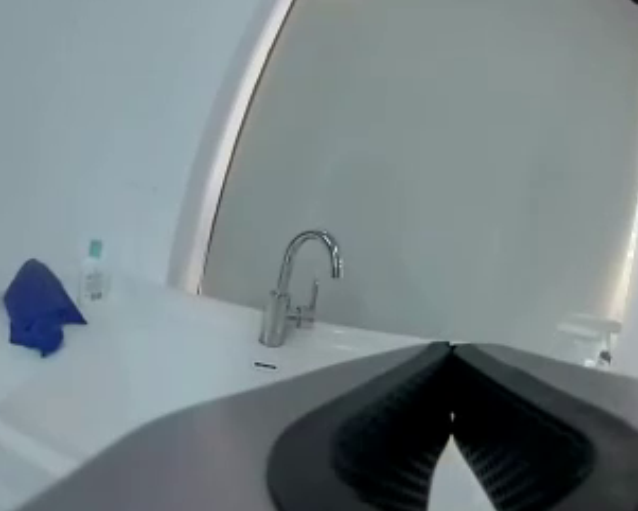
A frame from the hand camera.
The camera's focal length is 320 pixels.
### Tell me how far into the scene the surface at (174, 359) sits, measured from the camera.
About 0.618 m.

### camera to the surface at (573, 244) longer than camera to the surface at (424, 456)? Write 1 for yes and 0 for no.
1

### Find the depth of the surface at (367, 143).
About 0.872 m.

